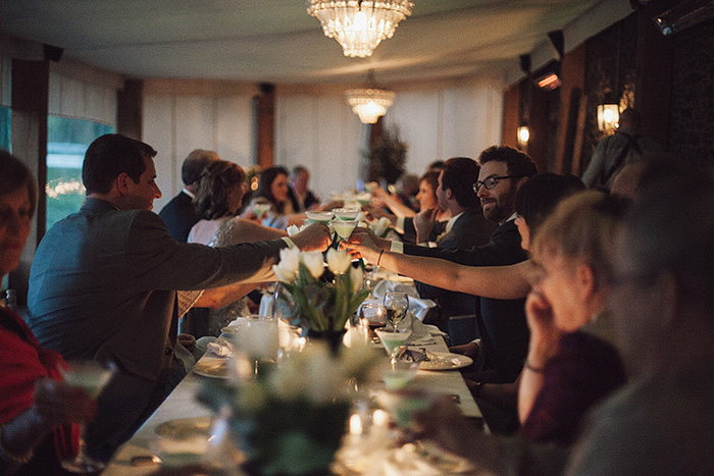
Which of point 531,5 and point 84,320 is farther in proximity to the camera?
point 531,5

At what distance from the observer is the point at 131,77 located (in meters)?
11.4

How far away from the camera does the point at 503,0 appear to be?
5.90 metres

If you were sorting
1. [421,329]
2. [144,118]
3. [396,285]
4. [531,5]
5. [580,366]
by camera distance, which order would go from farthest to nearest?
[144,118], [531,5], [396,285], [421,329], [580,366]

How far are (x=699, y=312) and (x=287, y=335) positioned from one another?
53.5 inches

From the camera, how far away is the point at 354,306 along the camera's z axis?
1968 millimetres

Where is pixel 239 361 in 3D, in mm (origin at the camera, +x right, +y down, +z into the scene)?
(-212, 222, 1176)

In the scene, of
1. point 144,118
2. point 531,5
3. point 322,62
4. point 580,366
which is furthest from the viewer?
point 144,118

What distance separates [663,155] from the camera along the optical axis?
1263mm

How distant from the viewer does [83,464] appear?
150 centimetres

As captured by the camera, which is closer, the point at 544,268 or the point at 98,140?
the point at 544,268

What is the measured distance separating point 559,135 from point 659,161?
6873mm

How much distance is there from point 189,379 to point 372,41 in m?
3.24

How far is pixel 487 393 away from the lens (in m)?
2.50

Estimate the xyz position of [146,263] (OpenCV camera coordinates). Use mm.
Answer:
(-749, 91, 2324)

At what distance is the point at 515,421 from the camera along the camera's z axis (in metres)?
2.37

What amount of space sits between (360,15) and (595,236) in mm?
3610

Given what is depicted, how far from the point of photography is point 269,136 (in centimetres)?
1302

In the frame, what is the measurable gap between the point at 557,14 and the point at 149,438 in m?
6.25

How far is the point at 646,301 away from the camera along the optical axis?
1023mm

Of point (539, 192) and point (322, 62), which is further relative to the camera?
point (322, 62)

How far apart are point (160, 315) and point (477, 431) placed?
5.11 feet

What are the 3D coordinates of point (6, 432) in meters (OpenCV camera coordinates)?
(-0.83, 0.46, 1.55)
